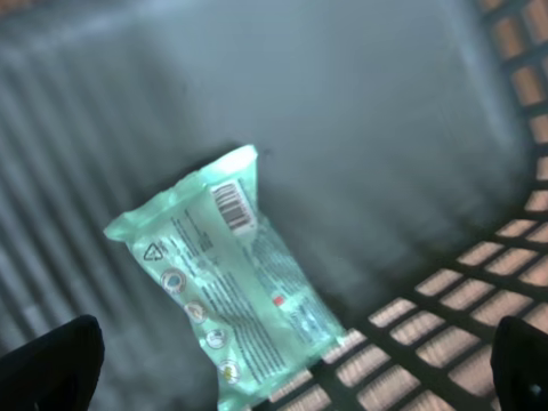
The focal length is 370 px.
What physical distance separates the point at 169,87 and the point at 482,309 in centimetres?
21.0

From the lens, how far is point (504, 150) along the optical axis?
26.6 centimetres

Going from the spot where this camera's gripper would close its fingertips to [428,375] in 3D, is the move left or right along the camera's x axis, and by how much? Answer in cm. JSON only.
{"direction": "right", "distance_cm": 6.5}

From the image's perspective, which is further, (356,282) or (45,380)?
(356,282)

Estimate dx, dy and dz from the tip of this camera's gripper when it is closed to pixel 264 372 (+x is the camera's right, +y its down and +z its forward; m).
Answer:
(-0.009, 0.054, 0.100)

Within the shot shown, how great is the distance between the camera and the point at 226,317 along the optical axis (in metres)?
0.195

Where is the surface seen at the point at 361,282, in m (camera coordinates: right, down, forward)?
(0.058, 0.051, 0.243)

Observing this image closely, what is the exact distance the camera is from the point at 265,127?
0.760 ft

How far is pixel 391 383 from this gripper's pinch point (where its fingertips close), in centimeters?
9.8

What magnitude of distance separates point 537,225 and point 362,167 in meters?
0.117

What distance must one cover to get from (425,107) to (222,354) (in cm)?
20.9

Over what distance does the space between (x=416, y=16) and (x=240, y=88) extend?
14.0cm

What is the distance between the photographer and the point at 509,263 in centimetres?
20.9

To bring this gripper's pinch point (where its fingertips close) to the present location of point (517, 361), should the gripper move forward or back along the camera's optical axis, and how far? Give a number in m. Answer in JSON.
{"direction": "back", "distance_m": 0.022}

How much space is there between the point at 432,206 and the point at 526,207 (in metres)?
0.065

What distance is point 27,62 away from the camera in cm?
20.1

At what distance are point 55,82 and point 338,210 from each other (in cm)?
17.9

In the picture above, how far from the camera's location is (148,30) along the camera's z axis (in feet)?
0.710

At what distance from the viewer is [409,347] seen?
0.600ft

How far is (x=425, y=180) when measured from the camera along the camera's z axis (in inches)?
10.10

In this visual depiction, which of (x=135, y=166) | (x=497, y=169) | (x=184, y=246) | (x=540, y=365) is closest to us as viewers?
(x=540, y=365)

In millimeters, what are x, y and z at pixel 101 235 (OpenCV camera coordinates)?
(-95, 17, 208)

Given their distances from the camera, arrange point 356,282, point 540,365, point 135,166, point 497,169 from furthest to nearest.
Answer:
1. point 497,169
2. point 356,282
3. point 135,166
4. point 540,365

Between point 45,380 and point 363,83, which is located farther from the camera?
point 363,83

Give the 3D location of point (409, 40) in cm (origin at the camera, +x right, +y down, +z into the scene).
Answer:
(9.6, -11.6, 25.6)

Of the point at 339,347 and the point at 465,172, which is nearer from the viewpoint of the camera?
the point at 339,347

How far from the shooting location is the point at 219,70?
225 millimetres
